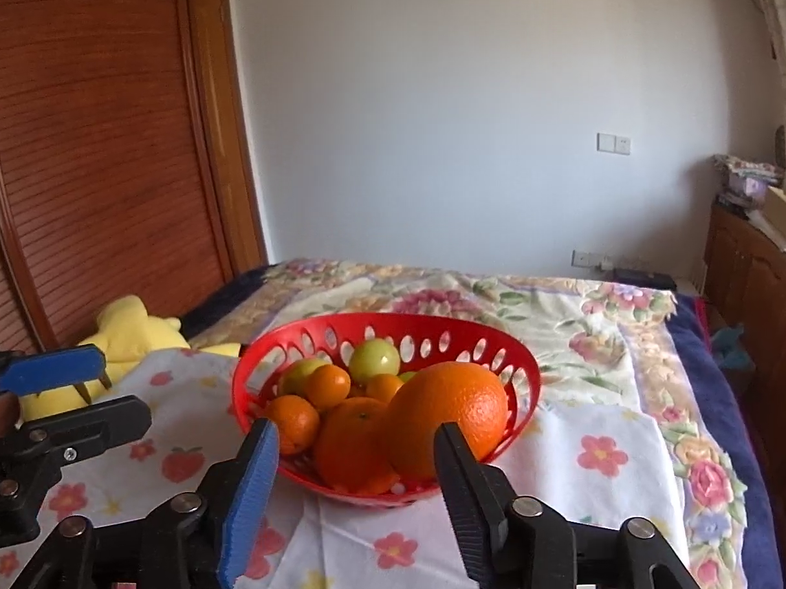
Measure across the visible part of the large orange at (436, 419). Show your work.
Actual span ~ 8.3 cm
Edges: (384, 441), (505, 392)
Apparent span = sqrt((505 - 384)**2 + (441 - 392)**2) = 131 px
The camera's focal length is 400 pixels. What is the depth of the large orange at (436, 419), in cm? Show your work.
Depth = focal length * actual span / apparent span = 400 * 8.3 / 131 = 25.3 cm
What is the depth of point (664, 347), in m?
0.812
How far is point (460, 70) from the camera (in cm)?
150.8
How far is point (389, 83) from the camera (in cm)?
166.1
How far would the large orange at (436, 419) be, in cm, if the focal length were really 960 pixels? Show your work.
Depth = focal length * actual span / apparent span = 960 * 8.3 / 131 = 60.8 cm
